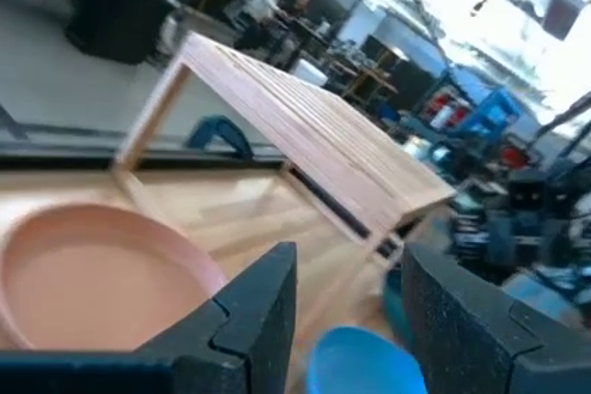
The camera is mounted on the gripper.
how far is the hand from the round peach plate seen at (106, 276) at the finger tips
Use cm. Roughly is fine. 30 centimetres
